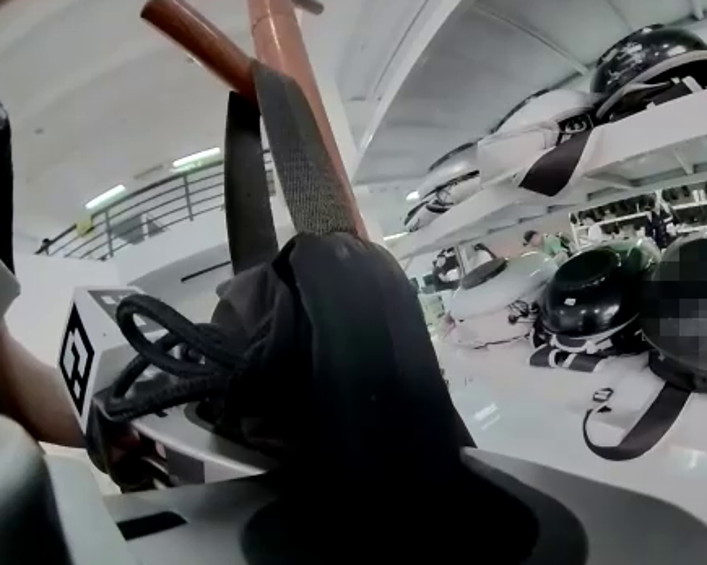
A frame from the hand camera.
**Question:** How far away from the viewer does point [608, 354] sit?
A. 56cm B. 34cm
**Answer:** B.

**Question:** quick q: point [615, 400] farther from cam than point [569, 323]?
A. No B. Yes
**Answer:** A.

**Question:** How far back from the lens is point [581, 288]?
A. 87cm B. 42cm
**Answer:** B.

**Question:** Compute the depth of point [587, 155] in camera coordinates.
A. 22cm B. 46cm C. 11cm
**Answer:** A.

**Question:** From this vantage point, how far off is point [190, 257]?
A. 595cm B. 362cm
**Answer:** B.

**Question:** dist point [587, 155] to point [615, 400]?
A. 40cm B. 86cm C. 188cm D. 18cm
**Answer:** A.

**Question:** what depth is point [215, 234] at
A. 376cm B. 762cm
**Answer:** A.

